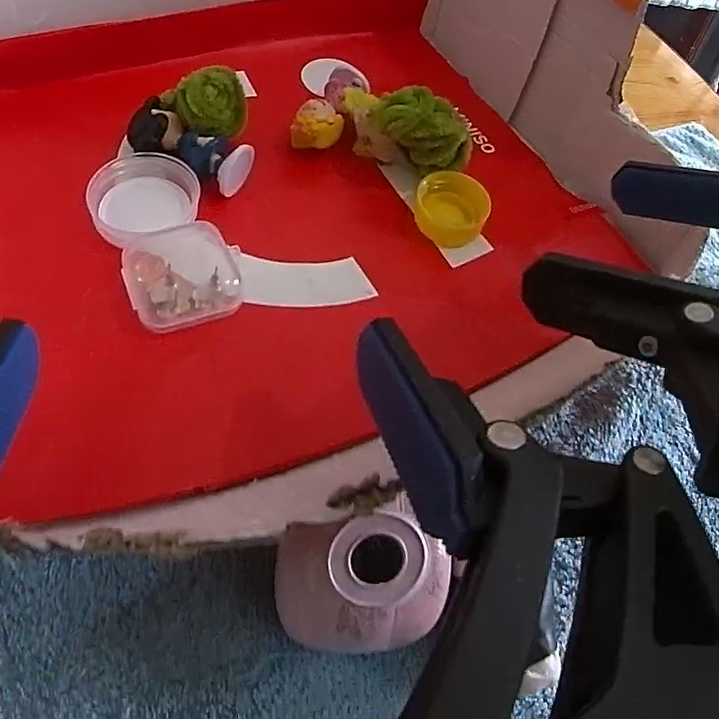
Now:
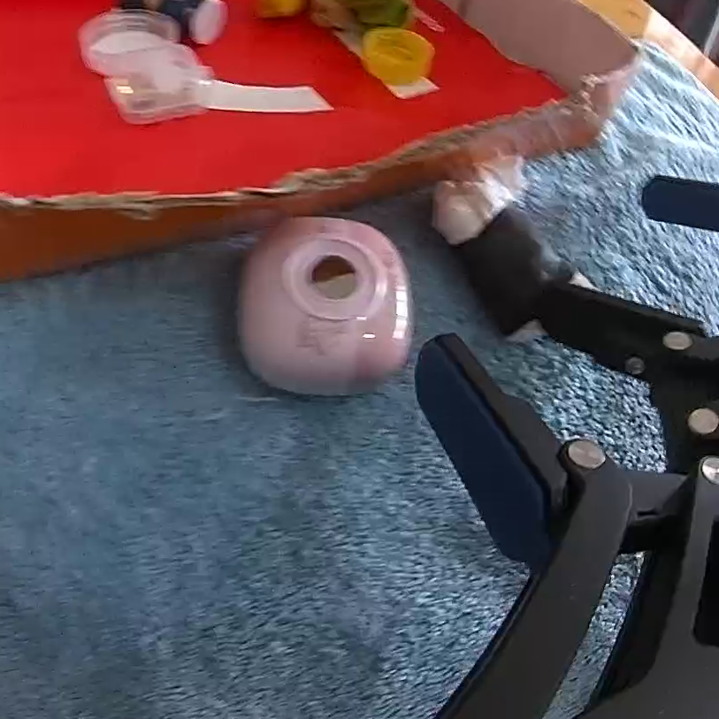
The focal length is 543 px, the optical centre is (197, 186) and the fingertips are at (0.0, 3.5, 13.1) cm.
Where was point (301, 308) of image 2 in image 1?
[340, 595]
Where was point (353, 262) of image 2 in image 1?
[398, 538]
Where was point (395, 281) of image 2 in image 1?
[440, 558]
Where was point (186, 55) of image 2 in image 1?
[212, 230]
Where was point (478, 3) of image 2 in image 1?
[532, 112]
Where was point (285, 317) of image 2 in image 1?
[323, 603]
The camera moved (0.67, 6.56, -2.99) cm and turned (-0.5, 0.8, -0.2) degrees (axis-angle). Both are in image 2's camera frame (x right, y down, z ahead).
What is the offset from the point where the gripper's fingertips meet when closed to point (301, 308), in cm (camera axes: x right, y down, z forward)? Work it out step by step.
In image 1: (340, 595)
Lens distortion: too large to triangulate
Depth by eye ≈ 12.9 cm
Right of the camera = (x - centre x) · depth / focal length = (301 - 197) · 12.9 / 543 = 2.5 cm
Down from the camera = (y - centre y) · depth / focal length = (308 - 186) · 12.9 / 543 = 2.9 cm
Offset = (right, down, depth) - fingertips = (2.5, 2.9, 12.9) - (0.0, 3.5, 13.1) = (2.5, -0.6, -0.2) cm
Between the fingers? maybe
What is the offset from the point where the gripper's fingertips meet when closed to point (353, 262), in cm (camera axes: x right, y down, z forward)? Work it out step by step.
In image 1: (398, 538)
Lens distortion: too large to triangulate
Depth by eye ≈ 13.7 cm
Right of the camera ≈ 4.1 cm
Down from the camera ≈ 2.0 cm
Offset = (right, down, depth) - fingertips = (4.1, 2.0, 13.7) - (0.0, 3.5, 13.1) = (4.1, -1.5, 0.6) cm
Between the fingers? maybe
